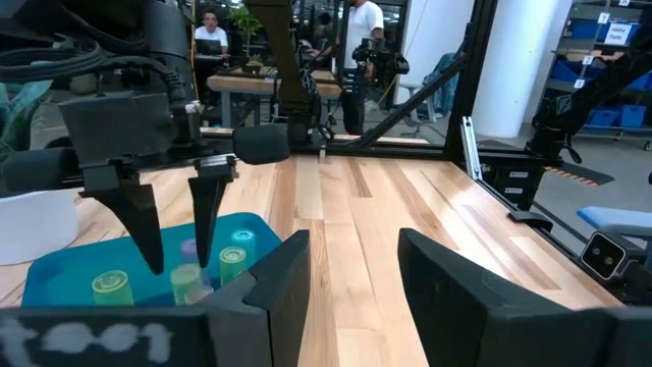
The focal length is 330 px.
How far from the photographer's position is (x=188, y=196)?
1.695ft

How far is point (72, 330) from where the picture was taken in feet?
0.12

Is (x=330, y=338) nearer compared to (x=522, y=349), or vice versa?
(x=522, y=349)

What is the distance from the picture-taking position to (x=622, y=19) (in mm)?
3434

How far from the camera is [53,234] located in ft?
1.18

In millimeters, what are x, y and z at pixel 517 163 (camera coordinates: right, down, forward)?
(478, -61, 833)

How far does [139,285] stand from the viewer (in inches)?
11.67

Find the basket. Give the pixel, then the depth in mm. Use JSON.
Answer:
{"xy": [61, 270], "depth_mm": 248}

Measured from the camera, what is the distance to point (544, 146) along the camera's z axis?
2.717 ft

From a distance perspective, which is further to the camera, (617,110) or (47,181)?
(617,110)

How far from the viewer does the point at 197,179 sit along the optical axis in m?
0.23

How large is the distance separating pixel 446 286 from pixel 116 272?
25.5cm

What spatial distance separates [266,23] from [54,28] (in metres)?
0.37

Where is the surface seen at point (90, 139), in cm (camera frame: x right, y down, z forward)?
(-12.9, -2.6, 17.7)

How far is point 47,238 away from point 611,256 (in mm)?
636

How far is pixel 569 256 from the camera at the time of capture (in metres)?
0.44

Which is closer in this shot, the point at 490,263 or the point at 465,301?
the point at 465,301

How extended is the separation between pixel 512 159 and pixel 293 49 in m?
0.61
